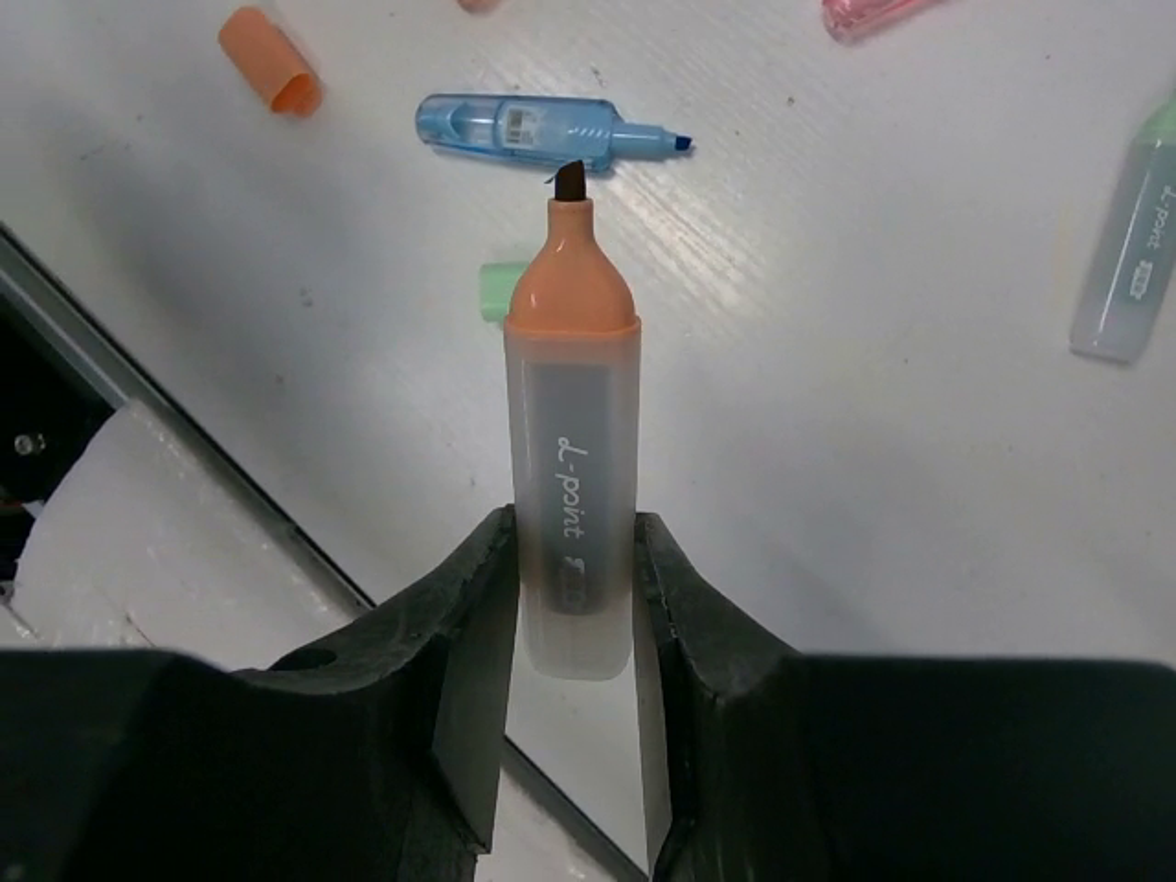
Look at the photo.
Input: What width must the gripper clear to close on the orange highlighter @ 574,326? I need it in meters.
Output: Approximately 0.022 m.
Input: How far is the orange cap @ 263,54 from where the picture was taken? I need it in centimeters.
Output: Approximately 29.9 cm.
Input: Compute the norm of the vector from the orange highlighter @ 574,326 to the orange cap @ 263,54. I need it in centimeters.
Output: Approximately 26.7 cm.
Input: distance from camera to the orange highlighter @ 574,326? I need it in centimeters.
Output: Approximately 11.9 cm.
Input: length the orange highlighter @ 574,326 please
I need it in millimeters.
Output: Approximately 98 mm.
